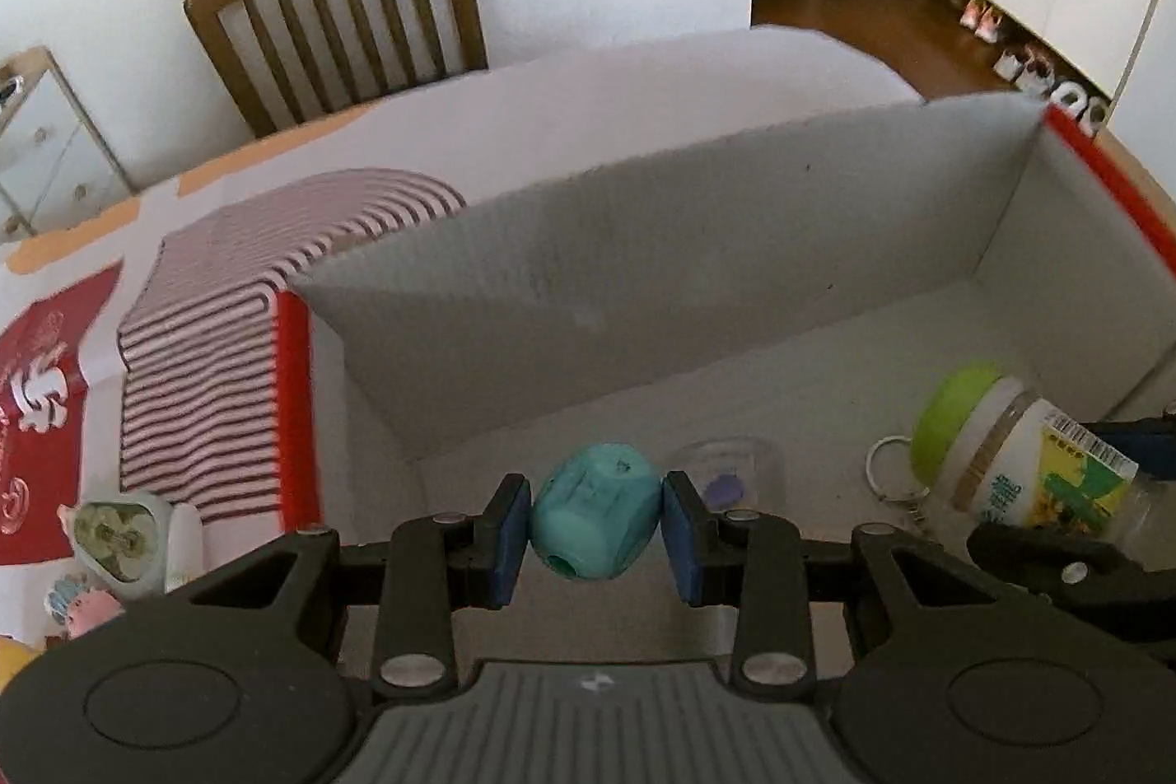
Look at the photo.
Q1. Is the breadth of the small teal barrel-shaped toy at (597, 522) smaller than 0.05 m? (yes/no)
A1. Yes.

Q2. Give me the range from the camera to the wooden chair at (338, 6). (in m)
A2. That's 0.841 m.

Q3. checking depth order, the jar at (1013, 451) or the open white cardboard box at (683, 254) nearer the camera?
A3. The nearer one is the jar.

